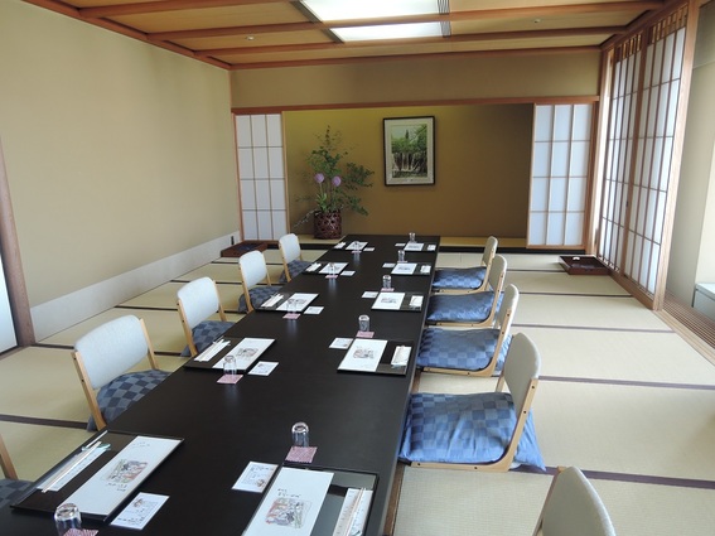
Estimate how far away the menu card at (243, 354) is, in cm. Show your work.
Edge pixels: (212, 367), (274, 340)
Real size: about 33.2 cm
Size in the image = sqrt((274 - 212)^2 + (367 - 340)^2) = 68 px
Focal length: about 500 px
Depth = focal length * real size / size in the image = 500 * 33.2 / 68 = 244.1 cm
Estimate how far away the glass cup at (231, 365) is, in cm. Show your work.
Edge pixels: (230, 353), (230, 374)
Real size: about 9.6 cm
Size in the image = 374 - 353 = 21 px
Depth = focal length * real size / size in the image = 500 * 9.6 / 21 = 228.6 cm
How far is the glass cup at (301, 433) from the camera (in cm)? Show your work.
Edge pixels: (300, 421), (300, 447)
Real size: about 8.6 cm
Size in the image = 447 - 421 = 26 px
Depth = focal length * real size / size in the image = 500 * 8.6 / 26 = 165.4 cm
